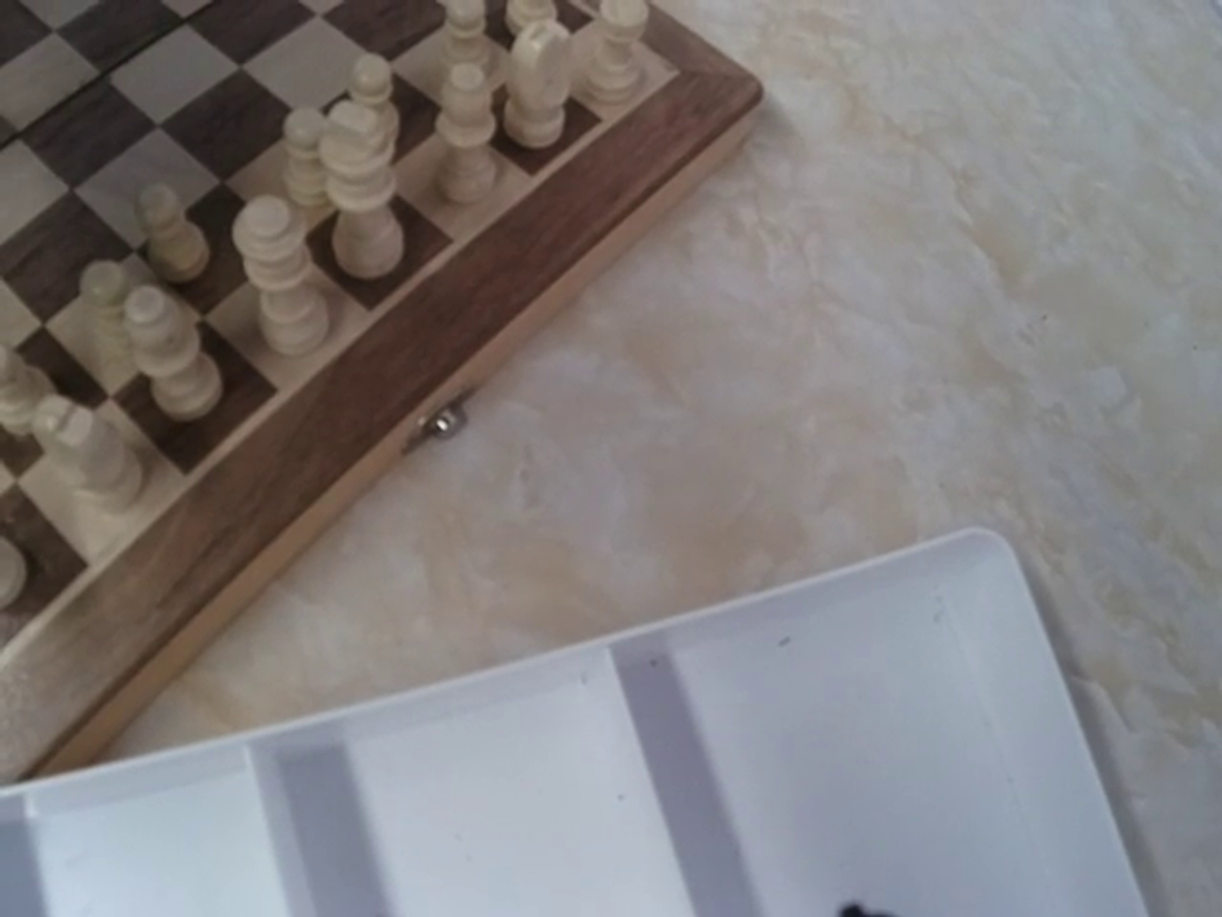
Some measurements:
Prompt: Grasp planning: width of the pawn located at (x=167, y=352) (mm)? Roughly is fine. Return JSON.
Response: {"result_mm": 15}

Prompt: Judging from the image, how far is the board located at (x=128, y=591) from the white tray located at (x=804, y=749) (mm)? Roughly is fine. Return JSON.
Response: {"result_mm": 168}

